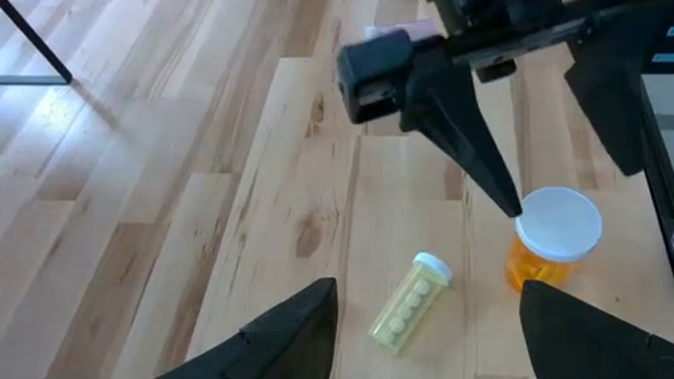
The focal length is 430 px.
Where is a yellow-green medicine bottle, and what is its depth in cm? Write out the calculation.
Position in the image: (426, 281)
Edge pixels: (382, 345), (438, 260)
Span in pixels = √((438 − 382)² + (345 − 260)²) = 102 px
True span ≈ 6.4 cm
Depth = focal length × true span ÷ span in pixels = 430 × 6.4 ÷ 102 = 27.0 cm
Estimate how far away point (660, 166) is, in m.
0.327
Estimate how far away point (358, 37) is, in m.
0.430
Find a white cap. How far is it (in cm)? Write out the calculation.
Position in the image: (559, 223)
Edge pixels: (516, 224), (601, 224)
Span in pixels = 601 − 516 = 85 px
True span ≈ 4.5 cm
Depth = focal length × true span ÷ span in pixels = 430 × 4.5 ÷ 85 = 22.8 cm
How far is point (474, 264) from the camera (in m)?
0.295
